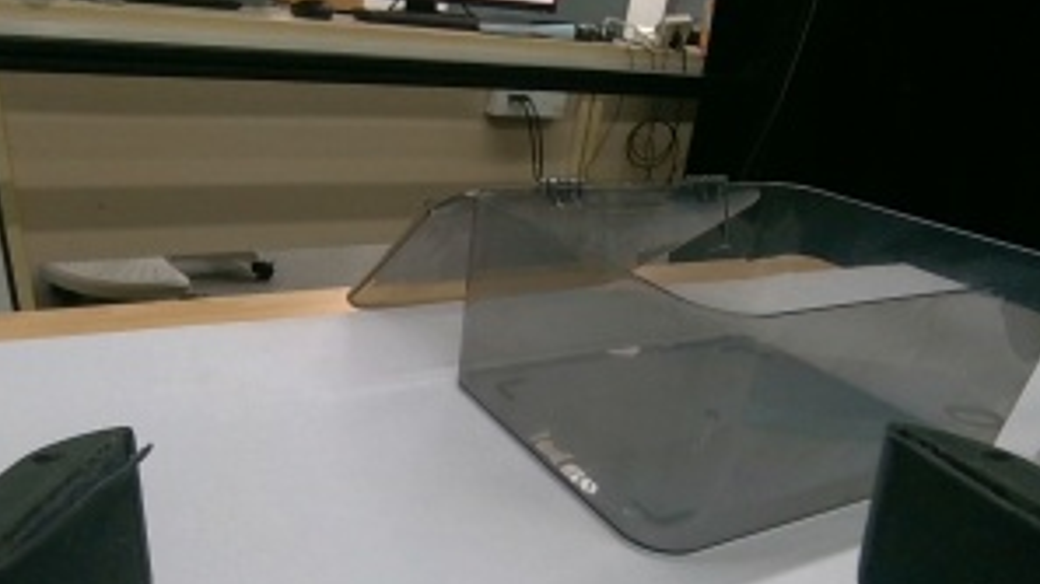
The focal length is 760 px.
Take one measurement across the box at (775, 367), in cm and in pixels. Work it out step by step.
Physical size ≈ 25.4 cm
Opposite edges: (460, 367), (1031, 367)
Size in the image = 1031 - 460 = 571 px
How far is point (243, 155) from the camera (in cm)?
139.2
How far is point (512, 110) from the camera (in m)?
1.55
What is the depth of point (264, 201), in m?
1.45
